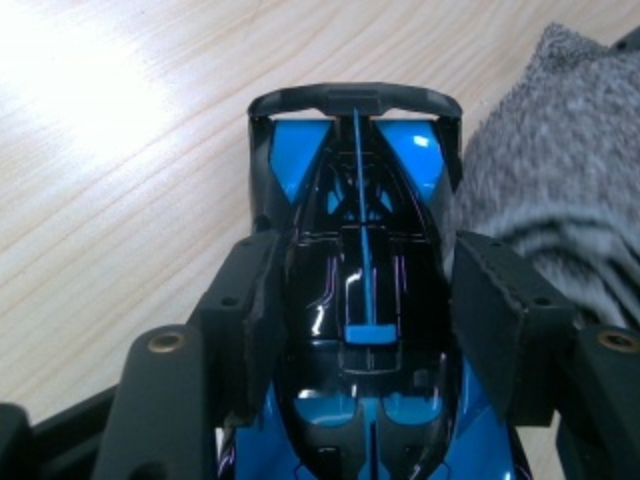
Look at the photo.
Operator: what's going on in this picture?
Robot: a black and blue toy car sits between the dark jaws of a gripper on a light wood-grain surface, with a grey fuzzy cloth beside it.
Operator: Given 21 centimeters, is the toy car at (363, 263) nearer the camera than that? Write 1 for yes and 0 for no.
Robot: 1
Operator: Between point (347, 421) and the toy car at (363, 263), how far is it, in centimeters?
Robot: Roughly 3.1 centimeters in a straight line.
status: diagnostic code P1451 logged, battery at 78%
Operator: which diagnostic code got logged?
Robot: code P1451
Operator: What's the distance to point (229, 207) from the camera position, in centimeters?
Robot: 15.8 centimeters or so.
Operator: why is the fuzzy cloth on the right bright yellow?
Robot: it isn't yellow, the cloth is grey.
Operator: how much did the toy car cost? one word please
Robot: unknown
